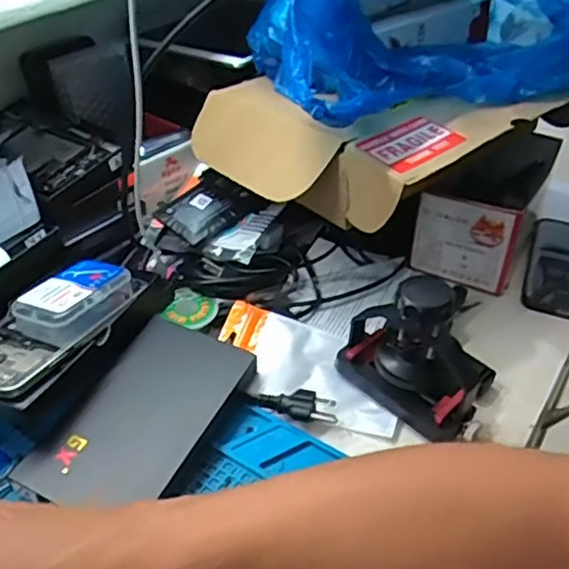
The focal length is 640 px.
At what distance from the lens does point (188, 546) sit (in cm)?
30.9

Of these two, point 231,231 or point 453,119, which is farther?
point 231,231

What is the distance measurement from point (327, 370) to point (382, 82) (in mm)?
258

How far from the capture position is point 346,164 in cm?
51.9

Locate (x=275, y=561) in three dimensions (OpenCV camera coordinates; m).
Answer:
(-0.004, 0.134, 0.312)

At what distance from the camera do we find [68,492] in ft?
1.40

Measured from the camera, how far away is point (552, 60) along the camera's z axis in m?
0.53

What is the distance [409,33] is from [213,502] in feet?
1.62

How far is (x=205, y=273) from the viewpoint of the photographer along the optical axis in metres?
0.59

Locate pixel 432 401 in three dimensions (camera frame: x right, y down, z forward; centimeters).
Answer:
(11.5, 9.1, 50.4)

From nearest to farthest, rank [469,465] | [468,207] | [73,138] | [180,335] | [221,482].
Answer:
[469,465], [221,482], [180,335], [468,207], [73,138]

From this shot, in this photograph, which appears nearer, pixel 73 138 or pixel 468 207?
pixel 468 207

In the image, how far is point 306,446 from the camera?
0.48 m

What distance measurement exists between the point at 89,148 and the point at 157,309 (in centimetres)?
18.0

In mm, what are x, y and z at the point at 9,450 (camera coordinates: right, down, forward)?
(-205, 124, 470)

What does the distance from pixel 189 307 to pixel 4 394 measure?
0.604ft

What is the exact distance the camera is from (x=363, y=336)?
1.778 feet

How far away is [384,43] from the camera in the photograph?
23.58 inches

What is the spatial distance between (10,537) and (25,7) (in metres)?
0.38

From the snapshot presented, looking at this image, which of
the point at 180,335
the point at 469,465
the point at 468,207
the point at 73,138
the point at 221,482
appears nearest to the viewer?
the point at 469,465

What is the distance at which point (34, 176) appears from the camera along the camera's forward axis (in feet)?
1.92

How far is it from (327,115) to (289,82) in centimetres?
4.5

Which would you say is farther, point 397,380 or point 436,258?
point 436,258
